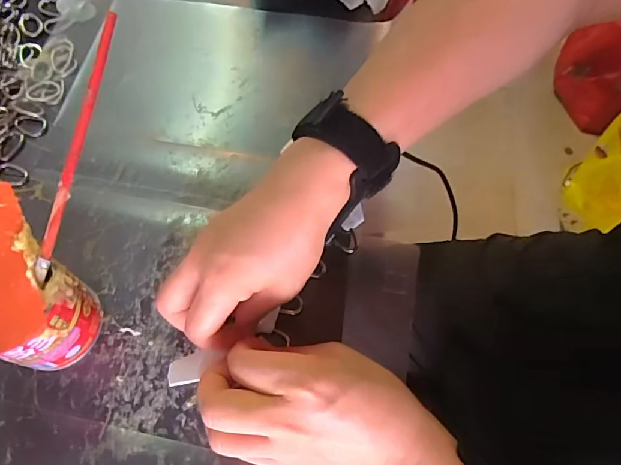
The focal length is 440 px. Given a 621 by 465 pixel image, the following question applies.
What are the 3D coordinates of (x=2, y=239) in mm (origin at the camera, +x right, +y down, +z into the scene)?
(-177, 4, 233)

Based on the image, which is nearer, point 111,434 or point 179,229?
point 111,434

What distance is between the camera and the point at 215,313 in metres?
0.24

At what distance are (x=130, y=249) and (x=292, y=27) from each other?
0.870ft

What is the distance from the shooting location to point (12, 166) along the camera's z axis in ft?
1.11

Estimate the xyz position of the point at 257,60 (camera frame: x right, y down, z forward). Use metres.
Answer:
(-0.051, -0.154, 0.402)

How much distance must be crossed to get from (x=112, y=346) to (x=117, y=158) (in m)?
0.15

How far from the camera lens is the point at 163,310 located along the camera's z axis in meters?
0.26

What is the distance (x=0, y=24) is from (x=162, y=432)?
409mm

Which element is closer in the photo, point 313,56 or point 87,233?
point 87,233

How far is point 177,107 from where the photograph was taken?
372 mm

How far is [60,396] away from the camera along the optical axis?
0.26 metres

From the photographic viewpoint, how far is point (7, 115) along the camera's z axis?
1.162 ft

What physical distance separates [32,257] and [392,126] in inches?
8.29

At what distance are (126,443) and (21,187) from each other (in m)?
0.22

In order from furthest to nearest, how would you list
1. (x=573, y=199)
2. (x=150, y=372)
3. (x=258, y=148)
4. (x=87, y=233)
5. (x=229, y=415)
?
(x=573, y=199), (x=258, y=148), (x=87, y=233), (x=150, y=372), (x=229, y=415)

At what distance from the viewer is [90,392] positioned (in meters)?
0.27

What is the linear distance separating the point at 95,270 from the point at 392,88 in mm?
232

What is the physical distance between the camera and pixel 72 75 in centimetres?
39.0

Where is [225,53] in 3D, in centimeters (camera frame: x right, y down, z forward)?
(-7.9, -16.1, 40.3)

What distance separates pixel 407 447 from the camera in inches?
8.92

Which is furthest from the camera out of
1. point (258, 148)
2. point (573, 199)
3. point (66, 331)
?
point (573, 199)

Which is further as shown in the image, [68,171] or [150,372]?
[150,372]
